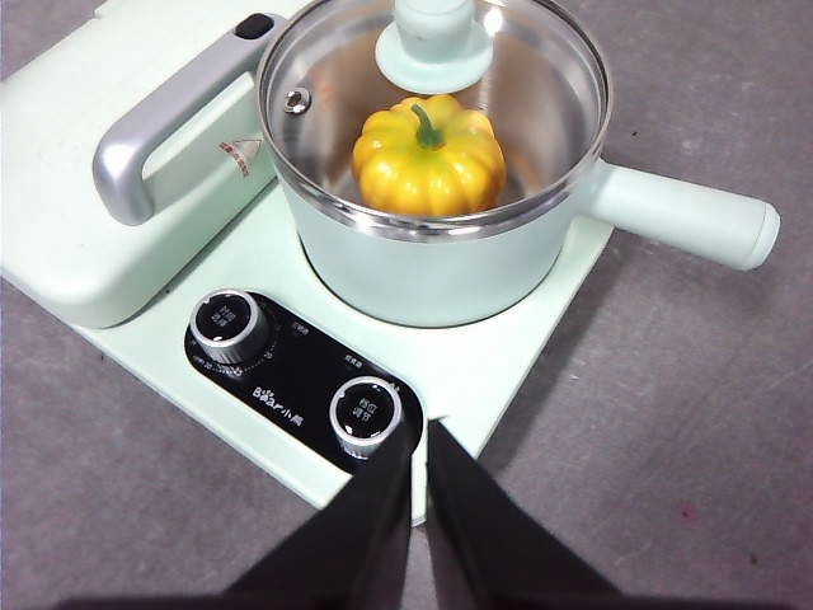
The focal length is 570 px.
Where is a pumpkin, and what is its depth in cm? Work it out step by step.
Position in the image: (428, 158)
Opposite edges: (350, 162), (502, 151)
Size in the image = sqrt((502 - 350)^2 + (162 - 151)^2) = 152 px
Physical size: about 7.9 cm
Depth = focal length * physical size / size in the image = 570 * 7.9 / 152 = 29.6 cm
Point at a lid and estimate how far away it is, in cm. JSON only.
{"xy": [435, 38], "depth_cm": 22.0}
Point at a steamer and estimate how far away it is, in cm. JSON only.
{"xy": [432, 272], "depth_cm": 24.9}
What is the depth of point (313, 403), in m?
0.278
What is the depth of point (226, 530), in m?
0.304
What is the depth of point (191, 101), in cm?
28.5
